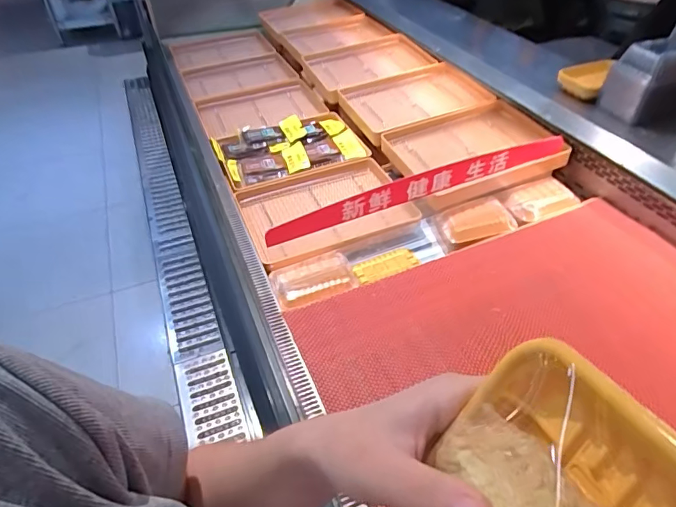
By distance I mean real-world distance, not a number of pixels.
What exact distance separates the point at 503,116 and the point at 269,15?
115.9cm

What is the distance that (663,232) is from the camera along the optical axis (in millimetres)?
1008

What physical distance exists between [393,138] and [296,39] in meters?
0.787

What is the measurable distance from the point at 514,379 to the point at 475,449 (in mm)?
37

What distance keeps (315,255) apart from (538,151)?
0.579m

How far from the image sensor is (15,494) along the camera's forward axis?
0.185 metres

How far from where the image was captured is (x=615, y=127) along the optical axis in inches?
37.94

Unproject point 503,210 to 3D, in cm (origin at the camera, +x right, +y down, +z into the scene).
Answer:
(39.2, -10.2, 109.3)

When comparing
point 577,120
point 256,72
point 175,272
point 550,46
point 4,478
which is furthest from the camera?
point 550,46

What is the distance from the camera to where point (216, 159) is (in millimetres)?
1328

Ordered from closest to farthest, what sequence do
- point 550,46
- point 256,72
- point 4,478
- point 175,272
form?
point 4,478 < point 256,72 < point 175,272 < point 550,46

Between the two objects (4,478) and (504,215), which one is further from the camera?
(504,215)

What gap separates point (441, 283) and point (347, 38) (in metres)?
1.158

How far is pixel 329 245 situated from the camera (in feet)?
3.520

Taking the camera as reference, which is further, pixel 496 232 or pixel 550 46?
pixel 550 46

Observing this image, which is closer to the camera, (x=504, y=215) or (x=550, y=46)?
(x=504, y=215)

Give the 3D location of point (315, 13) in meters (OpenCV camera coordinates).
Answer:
(-0.097, -1.034, 1.997)

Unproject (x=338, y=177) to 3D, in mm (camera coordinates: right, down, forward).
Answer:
(1, -208, 1278)

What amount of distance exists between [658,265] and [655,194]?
0.157 metres

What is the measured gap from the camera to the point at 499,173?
1.089m

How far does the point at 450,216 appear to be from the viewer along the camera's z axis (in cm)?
110.1

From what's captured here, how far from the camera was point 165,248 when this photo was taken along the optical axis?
202.0 centimetres

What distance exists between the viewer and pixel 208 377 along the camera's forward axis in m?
1.533
